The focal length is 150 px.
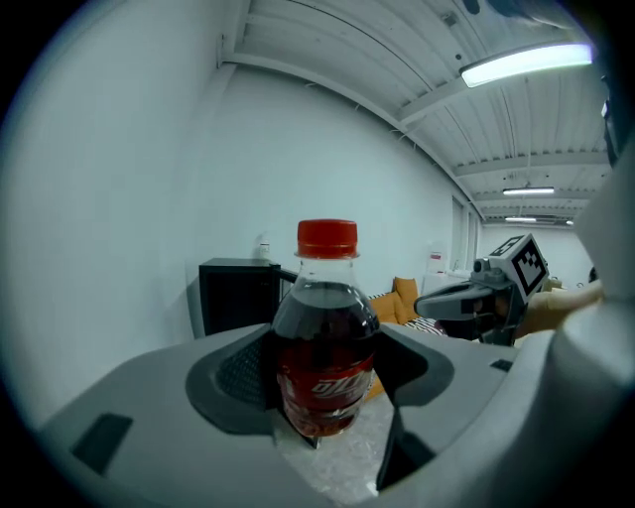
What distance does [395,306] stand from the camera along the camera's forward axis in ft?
4.854

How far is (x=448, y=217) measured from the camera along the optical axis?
2.439 meters

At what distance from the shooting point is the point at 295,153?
1.062 metres

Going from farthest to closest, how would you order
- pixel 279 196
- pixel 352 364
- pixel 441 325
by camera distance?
pixel 279 196 > pixel 441 325 > pixel 352 364

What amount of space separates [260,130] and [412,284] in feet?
7.479

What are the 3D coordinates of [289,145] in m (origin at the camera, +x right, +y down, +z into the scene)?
(-0.248, -0.858, 1.031)

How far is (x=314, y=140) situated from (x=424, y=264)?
7.400 ft

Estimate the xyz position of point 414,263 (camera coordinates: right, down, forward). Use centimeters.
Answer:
(133.7, 15.1, 193.2)

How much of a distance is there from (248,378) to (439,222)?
3.101 meters

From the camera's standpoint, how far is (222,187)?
2.814 ft

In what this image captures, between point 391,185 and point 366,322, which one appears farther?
point 391,185

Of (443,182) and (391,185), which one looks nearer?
(391,185)

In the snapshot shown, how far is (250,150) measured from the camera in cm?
90.7

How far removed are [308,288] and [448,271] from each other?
11.745 feet

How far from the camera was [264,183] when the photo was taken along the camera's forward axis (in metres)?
0.988

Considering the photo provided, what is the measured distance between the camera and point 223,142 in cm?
80.9

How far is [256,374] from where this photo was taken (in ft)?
0.258

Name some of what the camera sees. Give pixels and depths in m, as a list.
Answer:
- cola bottle (324, 341): 0.080 m
